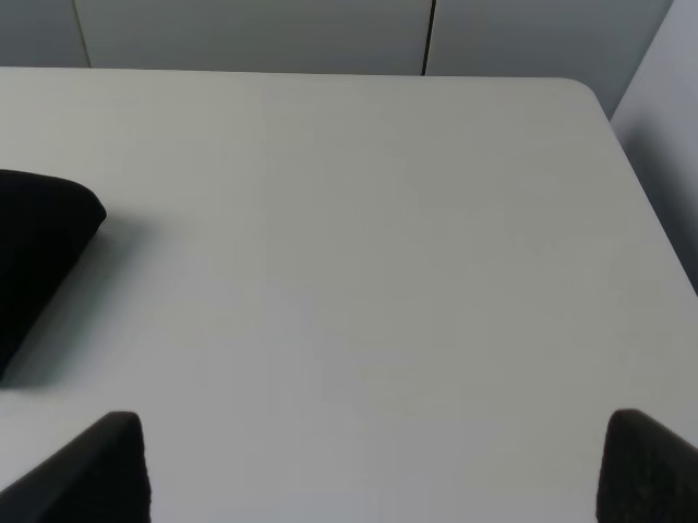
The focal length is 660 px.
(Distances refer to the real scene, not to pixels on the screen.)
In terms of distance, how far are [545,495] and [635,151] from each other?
510 millimetres

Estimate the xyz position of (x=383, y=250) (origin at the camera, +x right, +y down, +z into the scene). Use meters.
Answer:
(0.025, -0.010, 0.513)

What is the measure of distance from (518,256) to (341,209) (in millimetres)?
145

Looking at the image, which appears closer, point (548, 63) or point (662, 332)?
point (662, 332)

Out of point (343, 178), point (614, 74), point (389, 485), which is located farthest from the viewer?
point (614, 74)

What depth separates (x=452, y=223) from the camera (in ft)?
1.768

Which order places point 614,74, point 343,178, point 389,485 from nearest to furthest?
point 389,485
point 343,178
point 614,74

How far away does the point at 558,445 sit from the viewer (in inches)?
16.28

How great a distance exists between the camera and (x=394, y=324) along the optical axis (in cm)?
46.6

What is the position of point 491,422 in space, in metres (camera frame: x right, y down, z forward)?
(0.088, 0.101, 0.420)

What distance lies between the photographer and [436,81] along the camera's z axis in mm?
689

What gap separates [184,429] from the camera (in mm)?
400

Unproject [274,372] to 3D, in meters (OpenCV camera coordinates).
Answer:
(-0.050, 0.071, 0.432)

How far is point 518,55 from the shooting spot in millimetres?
763

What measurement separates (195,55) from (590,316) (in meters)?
0.512

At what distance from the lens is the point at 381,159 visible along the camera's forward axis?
1.932 feet

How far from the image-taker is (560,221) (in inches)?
21.64

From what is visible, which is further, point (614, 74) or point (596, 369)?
point (614, 74)

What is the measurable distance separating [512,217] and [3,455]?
15.70 inches

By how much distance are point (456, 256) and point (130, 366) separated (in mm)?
249

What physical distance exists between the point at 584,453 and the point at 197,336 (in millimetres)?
257

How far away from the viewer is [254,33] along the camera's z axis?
72.8 cm
